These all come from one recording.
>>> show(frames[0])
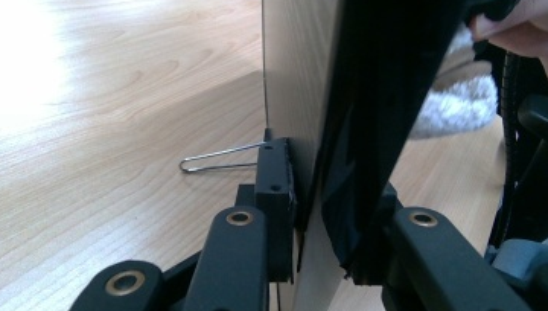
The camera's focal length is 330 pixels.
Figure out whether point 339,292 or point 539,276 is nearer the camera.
point 539,276

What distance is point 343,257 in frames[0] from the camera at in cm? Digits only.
8.1

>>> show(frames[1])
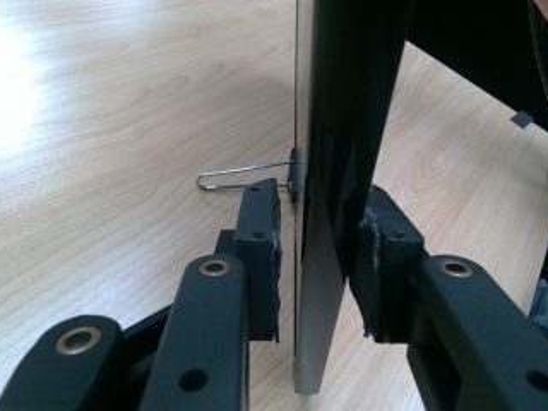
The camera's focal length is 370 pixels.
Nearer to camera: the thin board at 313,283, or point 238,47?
thin board at 313,283

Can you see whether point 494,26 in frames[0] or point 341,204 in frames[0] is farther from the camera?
point 494,26 in frames[0]

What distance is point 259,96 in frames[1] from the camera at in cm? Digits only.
35.9

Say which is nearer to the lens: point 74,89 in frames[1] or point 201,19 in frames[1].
point 74,89 in frames[1]

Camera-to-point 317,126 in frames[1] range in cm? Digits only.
6.8

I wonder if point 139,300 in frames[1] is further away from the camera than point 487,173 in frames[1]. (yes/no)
no

